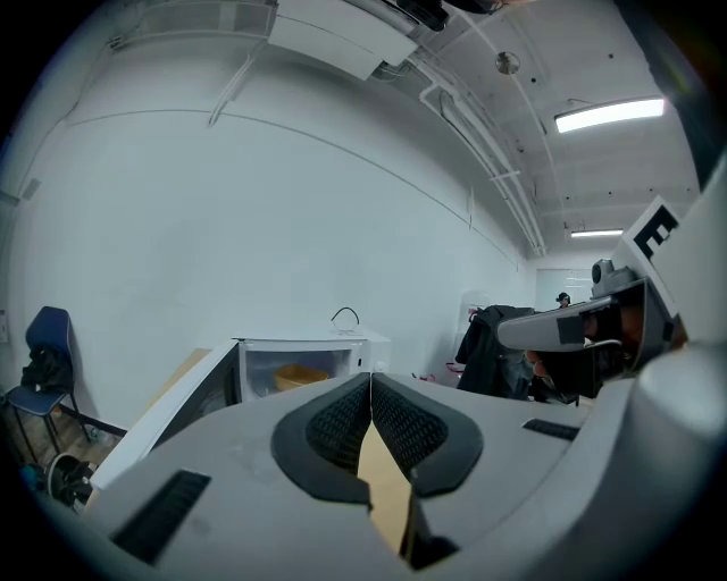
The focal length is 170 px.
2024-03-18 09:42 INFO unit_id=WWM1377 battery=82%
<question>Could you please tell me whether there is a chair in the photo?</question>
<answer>Yes, there is a chair on the left.</answer>
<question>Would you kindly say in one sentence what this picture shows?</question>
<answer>It shows a gripper's view of an open microwave in a white-walled room, seen through a fisheye lens.</answer>
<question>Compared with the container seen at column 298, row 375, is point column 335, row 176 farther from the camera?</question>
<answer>yes</answer>
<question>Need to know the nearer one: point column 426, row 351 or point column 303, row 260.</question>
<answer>point column 303, row 260</answer>
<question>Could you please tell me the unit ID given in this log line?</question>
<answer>WWM1377</answer>
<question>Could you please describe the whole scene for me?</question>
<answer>A wide fisheye view looks past a grey gripper with dark textured fingers toward an open white microwave with a yellowish container inside. Behind it is a large plain white wall, with a blue chair on the left and dark clothing hanging on the right. Pipes and lit fixtures run along the ceiling.</answer>
